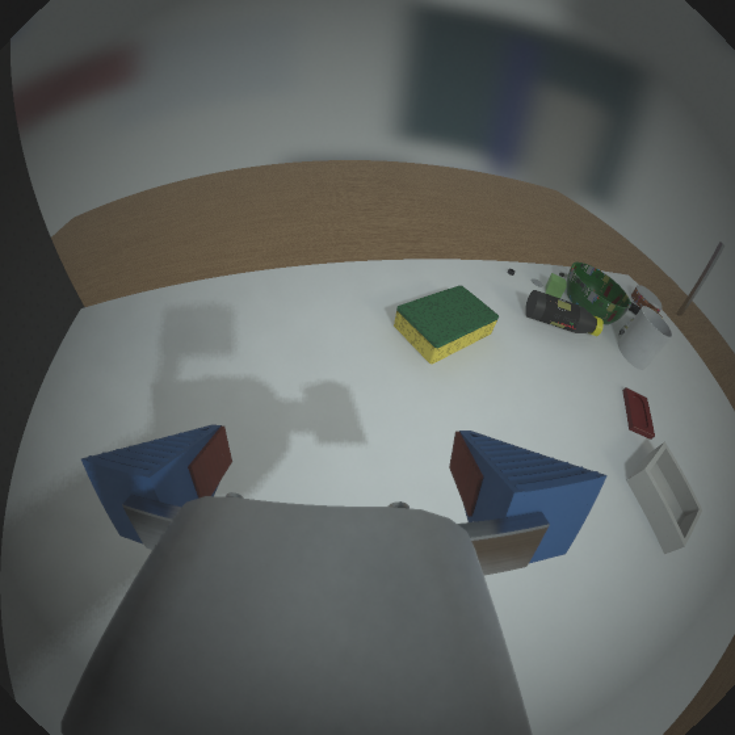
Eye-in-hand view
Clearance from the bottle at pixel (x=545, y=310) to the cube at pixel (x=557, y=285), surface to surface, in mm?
59
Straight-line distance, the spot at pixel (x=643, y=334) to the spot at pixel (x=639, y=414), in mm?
132
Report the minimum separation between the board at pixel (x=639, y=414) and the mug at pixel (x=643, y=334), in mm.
73
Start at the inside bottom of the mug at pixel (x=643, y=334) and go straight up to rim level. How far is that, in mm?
73
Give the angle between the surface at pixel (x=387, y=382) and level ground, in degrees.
0
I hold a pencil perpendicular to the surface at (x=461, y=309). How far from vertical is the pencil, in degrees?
0
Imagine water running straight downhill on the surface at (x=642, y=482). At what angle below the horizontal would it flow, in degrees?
89
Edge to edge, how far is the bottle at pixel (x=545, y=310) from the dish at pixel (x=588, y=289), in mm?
33
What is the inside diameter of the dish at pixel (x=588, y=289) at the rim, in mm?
130
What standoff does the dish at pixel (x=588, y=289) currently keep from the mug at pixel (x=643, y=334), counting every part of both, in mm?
25
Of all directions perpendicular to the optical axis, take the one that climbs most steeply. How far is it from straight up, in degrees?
50
